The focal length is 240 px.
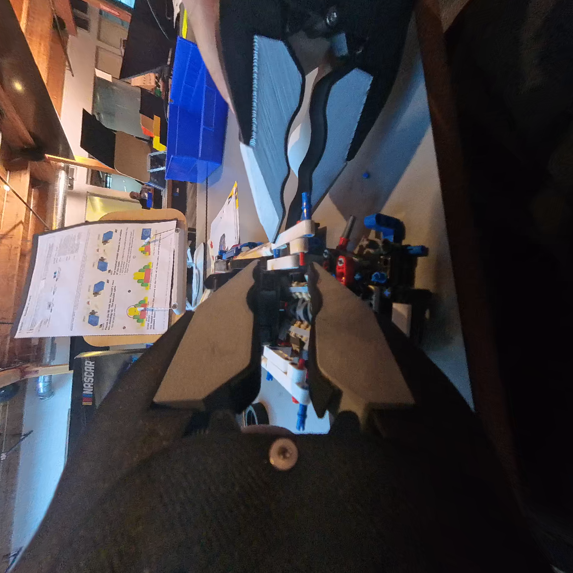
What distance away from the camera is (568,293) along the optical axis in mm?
149

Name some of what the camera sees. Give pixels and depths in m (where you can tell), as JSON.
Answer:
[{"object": "board", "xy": [102, 279], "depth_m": 0.587}, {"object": "booklet", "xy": [226, 217], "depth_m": 0.479}, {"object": "partly built lego car", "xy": [372, 272], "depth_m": 0.138}, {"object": "blue bin", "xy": [195, 118]}, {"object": "loose blue pin", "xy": [366, 175], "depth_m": 0.166}, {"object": "white table", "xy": [403, 192], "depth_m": 0.143}]

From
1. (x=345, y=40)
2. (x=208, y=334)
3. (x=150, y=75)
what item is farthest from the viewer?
(x=150, y=75)

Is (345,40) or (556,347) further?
(556,347)

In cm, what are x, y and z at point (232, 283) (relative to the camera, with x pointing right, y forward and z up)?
(-2.5, 11.1, 0.2)

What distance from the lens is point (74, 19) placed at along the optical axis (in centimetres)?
490.8

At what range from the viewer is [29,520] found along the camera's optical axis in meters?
4.54

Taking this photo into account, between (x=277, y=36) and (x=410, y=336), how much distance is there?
0.14 metres

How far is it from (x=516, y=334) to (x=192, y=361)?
0.21 meters

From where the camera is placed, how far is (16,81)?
12.913ft

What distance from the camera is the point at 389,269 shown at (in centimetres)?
12.7

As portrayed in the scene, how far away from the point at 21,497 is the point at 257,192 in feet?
25.75

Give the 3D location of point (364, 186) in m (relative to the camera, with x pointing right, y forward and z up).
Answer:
(0.055, 0.171, 0.071)

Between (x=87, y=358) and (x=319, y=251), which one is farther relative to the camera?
(x=87, y=358)

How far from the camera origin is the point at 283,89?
113 mm

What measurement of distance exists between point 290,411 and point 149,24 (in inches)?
48.34

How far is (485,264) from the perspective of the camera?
0.14 m

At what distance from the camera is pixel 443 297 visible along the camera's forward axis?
0.399ft
